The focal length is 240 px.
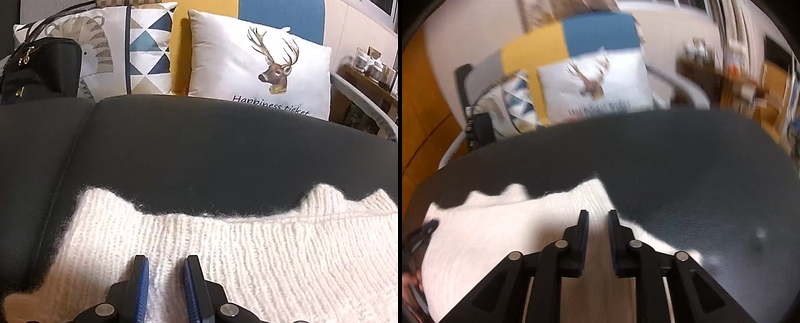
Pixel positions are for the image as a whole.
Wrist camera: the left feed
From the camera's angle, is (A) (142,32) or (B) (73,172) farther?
(A) (142,32)

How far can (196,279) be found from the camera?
0.307ft

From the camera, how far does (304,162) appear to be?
246mm

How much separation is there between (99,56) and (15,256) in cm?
61.1

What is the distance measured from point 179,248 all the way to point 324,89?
83.7 cm

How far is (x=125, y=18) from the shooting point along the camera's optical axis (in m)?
0.566

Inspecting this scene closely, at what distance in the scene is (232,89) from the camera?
0.691 m

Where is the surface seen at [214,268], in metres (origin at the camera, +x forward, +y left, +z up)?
(0.121, -0.010, -0.056)

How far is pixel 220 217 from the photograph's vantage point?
0.164 metres

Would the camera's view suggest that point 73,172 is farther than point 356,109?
No

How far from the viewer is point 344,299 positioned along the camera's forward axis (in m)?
0.110

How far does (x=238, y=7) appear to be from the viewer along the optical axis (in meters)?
0.704

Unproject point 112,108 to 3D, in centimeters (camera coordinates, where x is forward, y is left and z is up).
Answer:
(27.6, 10.1, 6.7)

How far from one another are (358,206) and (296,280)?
112 millimetres

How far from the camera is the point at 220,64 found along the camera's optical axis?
2.181 ft

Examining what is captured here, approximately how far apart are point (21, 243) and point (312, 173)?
0.263m

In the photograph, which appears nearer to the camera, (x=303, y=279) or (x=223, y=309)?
(x=223, y=309)

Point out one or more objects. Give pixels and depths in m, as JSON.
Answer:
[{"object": "black handbag", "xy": [41, 71], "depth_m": 0.491}, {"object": "wide dark grey padded table", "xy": [207, 144], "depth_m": 0.239}, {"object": "white deer-print cushion", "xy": [263, 65], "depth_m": 0.670}, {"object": "cream knitted sweater", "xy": [306, 274], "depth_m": 0.123}]
